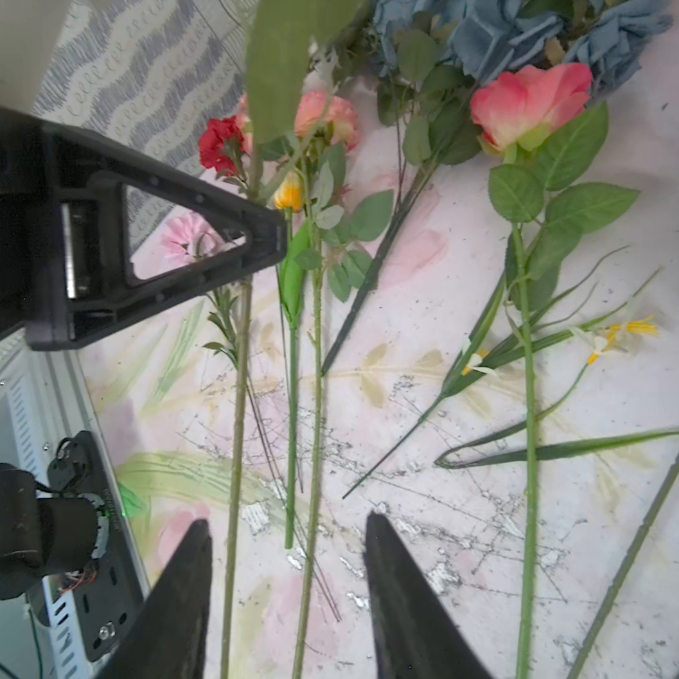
- Across the image, toward the pink rose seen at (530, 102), which way does the red bloom need to go? Left or right?
- right
- Is the pink rose less than 2 centimeters in width? Answer yes or no.
- no
- To reach where the red bloom sits, must the pink rose move closer to the camera or farther from the camera?
- farther
